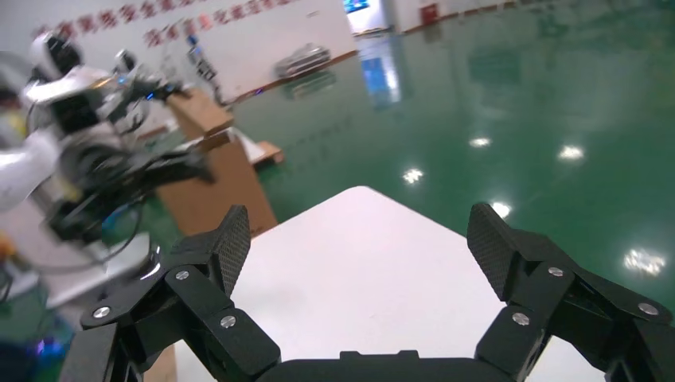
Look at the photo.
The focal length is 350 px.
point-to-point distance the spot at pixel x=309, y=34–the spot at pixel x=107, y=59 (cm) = 281
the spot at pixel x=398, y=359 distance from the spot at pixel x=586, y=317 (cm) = 6
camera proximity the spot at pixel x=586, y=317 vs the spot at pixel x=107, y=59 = spot at pixel x=586, y=317
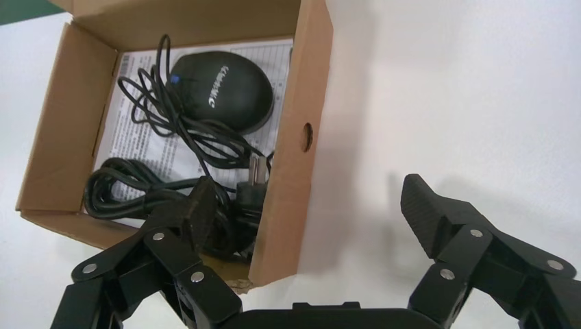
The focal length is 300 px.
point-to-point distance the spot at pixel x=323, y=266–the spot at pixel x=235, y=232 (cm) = 6
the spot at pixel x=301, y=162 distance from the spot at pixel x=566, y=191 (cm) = 13
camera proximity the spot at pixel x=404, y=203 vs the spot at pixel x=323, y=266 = spot at pixel x=404, y=203
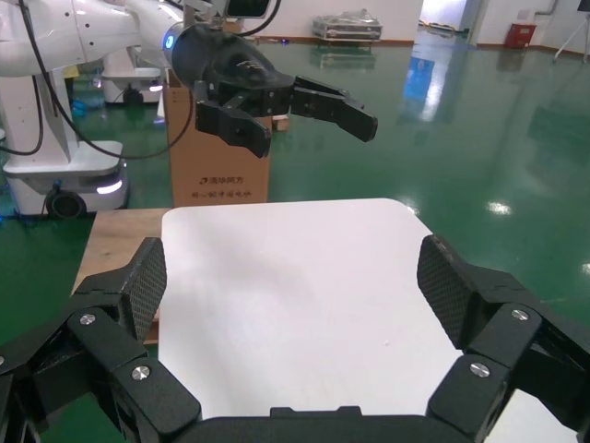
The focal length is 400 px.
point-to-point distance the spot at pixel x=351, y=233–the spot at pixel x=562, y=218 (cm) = 227
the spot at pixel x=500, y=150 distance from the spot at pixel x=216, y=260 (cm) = 330
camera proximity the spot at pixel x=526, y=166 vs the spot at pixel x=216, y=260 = spot at pixel x=216, y=260
